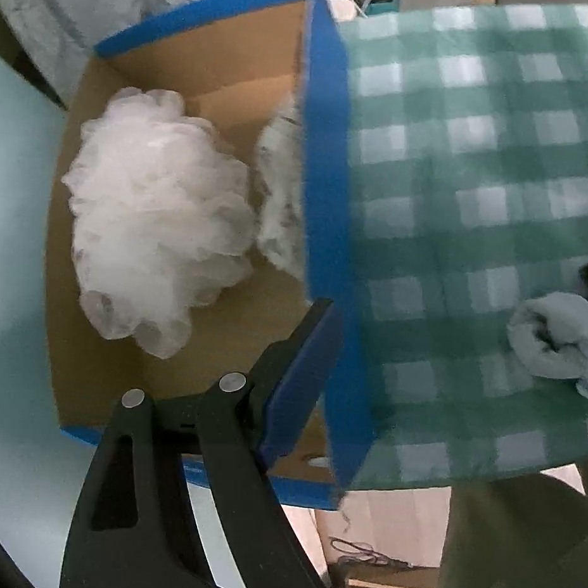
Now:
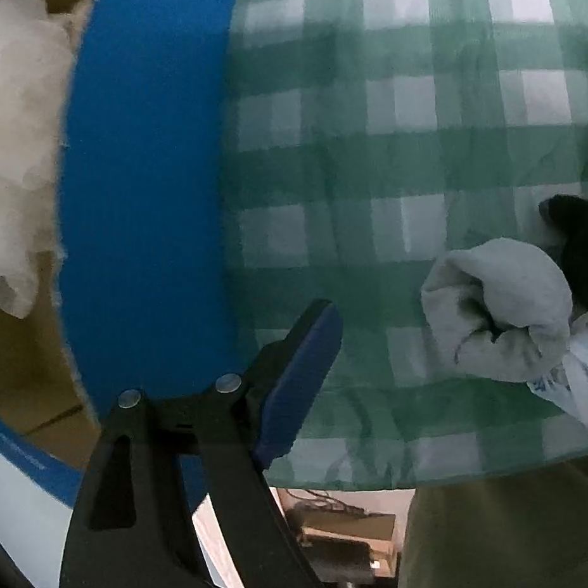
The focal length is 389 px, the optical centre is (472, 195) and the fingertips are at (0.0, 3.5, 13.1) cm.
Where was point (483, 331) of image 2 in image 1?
[548, 349]
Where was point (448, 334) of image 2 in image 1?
[527, 352]
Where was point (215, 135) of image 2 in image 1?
[347, 227]
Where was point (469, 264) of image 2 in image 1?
[538, 307]
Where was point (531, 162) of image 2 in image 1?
[571, 242]
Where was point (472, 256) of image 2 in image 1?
[540, 302]
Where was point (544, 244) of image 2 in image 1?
[583, 295]
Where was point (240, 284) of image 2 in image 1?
[370, 333]
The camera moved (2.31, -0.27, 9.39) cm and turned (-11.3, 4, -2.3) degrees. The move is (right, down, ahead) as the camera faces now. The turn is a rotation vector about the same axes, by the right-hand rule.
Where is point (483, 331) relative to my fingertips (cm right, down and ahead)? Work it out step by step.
Same point in image 1: (548, 349)
Lens distortion: too large to triangulate
Depth by eye ~ 13.9 cm
Right of the camera ~ 0.4 cm
Down from the camera ~ 5.1 cm
Offset = (right, down, depth) - fingertips = (0.4, 5.1, 13.9) - (0.0, 3.5, 13.1) = (0.4, 1.6, 0.8) cm
Between the fingers? maybe
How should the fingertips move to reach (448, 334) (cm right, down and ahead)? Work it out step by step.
Same point in image 1: (527, 352)
Lens distortion: too large to triangulate
Depth by eye ~ 14.1 cm
Right of the camera ~ -0.9 cm
Down from the camera ~ 5.3 cm
Offset = (right, down, depth) - fingertips = (-0.9, 5.3, 14.1) - (0.0, 3.5, 13.1) = (-0.9, 1.8, 1.0) cm
Between the fingers? no
